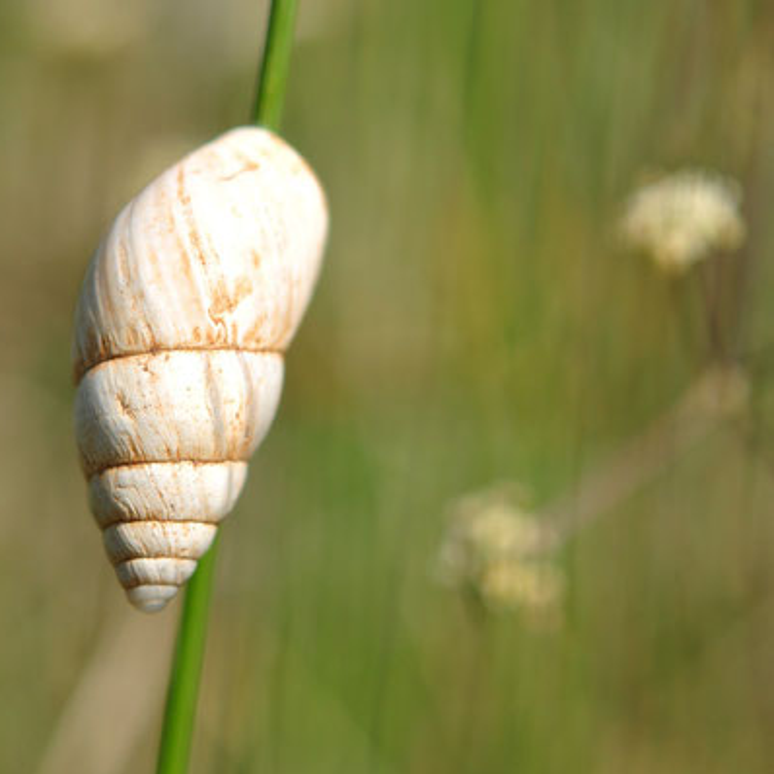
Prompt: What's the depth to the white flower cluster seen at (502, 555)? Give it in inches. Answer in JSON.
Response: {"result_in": 3.8}

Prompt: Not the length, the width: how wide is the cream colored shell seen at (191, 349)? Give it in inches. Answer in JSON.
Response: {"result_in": 0.4}

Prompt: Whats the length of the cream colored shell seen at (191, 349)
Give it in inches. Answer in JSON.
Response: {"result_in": 0.9}

